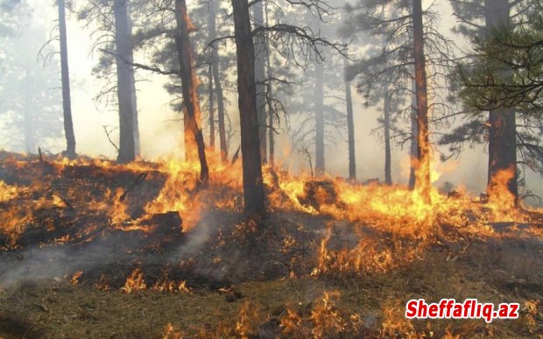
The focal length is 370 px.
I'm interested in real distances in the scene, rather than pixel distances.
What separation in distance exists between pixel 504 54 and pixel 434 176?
30.6 feet

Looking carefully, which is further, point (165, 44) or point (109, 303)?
point (165, 44)

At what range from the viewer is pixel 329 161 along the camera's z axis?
4184 cm

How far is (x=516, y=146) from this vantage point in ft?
46.0

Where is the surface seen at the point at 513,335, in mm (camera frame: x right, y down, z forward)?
(3759, 2583, 5680)

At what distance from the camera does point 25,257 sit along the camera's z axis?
24.8 feet

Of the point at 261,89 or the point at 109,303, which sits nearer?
the point at 109,303

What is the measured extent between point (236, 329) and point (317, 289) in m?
2.16

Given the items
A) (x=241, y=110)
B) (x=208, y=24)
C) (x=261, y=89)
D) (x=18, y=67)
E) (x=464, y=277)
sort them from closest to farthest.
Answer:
(x=464, y=277)
(x=241, y=110)
(x=261, y=89)
(x=208, y=24)
(x=18, y=67)

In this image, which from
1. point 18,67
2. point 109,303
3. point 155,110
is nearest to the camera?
point 109,303

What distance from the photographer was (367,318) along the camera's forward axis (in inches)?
235

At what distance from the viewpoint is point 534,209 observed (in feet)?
46.9

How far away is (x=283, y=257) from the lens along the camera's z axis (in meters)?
8.57

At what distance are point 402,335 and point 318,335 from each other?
4.24 ft

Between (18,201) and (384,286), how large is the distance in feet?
31.2

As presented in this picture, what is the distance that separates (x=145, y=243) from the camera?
8711 mm

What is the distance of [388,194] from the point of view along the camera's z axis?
43.5ft

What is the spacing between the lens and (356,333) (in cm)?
544

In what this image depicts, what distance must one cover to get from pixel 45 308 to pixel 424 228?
863 cm

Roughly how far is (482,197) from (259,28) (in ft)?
37.2

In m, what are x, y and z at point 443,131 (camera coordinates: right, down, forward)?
(18.25, -3.99, 38.81)

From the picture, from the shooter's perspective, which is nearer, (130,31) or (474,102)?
(474,102)

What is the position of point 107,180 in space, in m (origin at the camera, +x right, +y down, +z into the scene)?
(-5.23, 0.33, 11.66)
